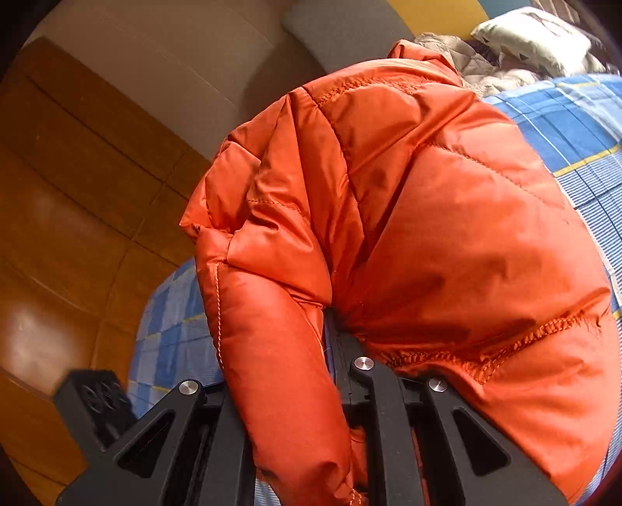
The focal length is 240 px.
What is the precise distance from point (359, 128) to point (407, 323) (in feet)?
0.261

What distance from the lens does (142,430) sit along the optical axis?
0.041 m

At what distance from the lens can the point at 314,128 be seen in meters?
0.094

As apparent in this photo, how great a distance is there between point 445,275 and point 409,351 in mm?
32

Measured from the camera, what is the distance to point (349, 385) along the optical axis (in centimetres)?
6.9

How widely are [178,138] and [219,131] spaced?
0.287 metres

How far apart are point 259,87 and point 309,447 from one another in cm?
136.6

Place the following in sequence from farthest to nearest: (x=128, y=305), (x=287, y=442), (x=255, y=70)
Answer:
(x=255, y=70) > (x=128, y=305) > (x=287, y=442)

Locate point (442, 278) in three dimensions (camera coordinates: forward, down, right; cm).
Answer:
(7.2, 0.8, 4.4)

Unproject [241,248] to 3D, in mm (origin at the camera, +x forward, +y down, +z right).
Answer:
(85, -2, -25)

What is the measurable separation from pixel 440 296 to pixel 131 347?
1054 mm

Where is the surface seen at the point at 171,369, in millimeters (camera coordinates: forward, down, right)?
(421, 252, -306)

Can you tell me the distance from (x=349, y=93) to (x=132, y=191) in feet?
4.047

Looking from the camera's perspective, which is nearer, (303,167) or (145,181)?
(303,167)

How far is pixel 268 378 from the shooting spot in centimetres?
6.0

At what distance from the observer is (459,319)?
6.6cm

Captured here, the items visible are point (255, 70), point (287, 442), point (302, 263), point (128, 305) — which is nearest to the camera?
point (287, 442)

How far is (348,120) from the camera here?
0.298 feet

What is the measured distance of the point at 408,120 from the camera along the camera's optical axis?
0.278 ft

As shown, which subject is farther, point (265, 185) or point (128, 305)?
point (128, 305)

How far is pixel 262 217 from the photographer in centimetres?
9.2

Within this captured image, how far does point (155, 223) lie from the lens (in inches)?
38.95
